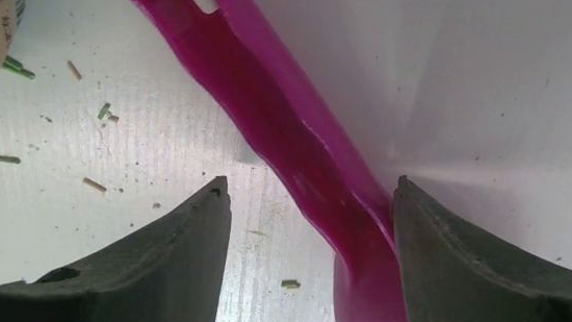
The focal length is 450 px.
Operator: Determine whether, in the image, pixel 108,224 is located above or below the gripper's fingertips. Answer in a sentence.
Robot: In the image, pixel 108,224 is below the gripper's fingertips.
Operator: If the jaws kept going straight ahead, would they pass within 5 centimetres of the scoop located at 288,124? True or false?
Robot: True
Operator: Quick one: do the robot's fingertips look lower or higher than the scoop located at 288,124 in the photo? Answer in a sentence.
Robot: In the photo, the robot's fingertips appear lower than the scoop located at 288,124.
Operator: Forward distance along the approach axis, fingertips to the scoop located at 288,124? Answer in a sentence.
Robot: To be level with the scoop located at 288,124, the gripper must still advance 0.9 centimetres.
